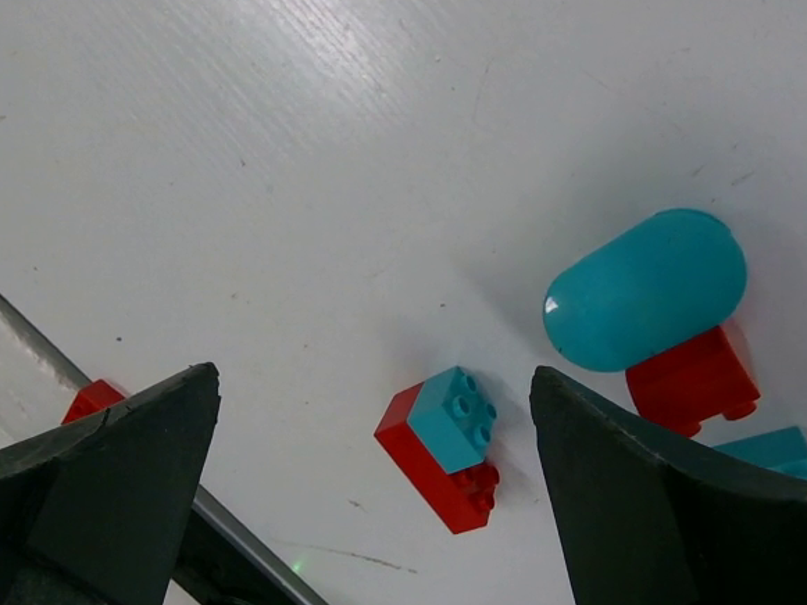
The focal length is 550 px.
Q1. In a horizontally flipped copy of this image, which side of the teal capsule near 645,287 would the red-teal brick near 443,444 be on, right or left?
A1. right

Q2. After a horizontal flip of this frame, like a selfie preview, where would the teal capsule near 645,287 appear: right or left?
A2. left

